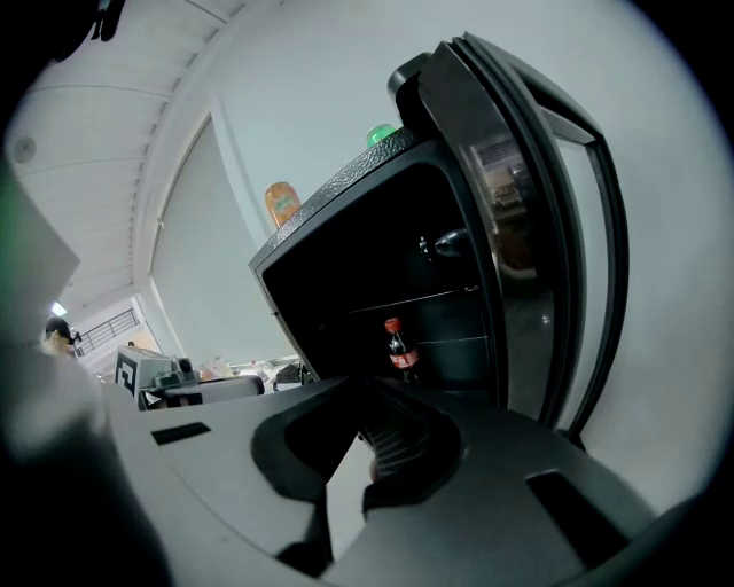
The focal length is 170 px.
Q: Less than 60 cm from the camera: is that where the bottle at x=399, y=349 is?
A: No
B: Yes
A: B
Q: Between the point at x=256, y=180 and the point at x=281, y=384, how much farther out is the latter?
A: 28.9 cm
B: 8.4 cm
C: 53.4 cm
D: 15.6 cm
A: C
Q: What depth would a depth sensor at the camera report for the point at x=225, y=263?
A: 97.5 cm
B: 46.9 cm
A: A
